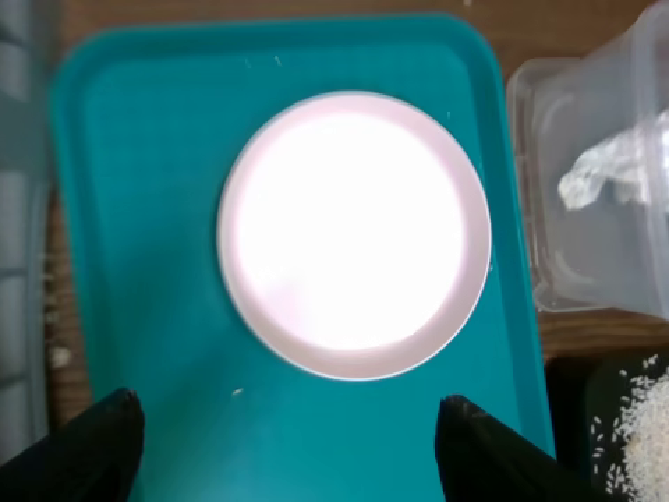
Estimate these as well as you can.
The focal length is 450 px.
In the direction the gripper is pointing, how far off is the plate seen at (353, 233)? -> 210 millimetres
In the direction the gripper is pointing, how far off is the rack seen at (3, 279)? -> 121 millimetres
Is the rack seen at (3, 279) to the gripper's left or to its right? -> left
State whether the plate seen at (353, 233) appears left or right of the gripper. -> right
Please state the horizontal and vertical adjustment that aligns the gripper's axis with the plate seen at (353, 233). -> right 42 millimetres and down 51 millimetres
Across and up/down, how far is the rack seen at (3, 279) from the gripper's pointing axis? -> left 141 millimetres and down 37 millimetres
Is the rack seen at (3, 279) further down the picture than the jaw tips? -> no
